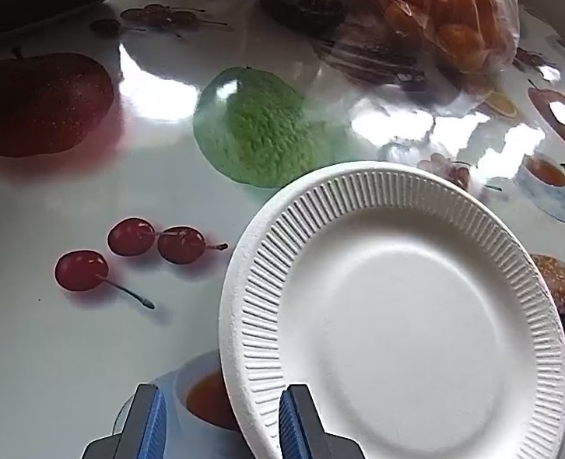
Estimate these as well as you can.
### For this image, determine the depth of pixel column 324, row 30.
32.4 centimetres

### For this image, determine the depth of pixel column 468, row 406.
19.2 centimetres

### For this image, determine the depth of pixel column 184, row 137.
22.6 centimetres

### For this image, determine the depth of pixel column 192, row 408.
15.8 centimetres

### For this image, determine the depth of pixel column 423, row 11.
33.1 centimetres

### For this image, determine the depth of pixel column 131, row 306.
17.1 centimetres

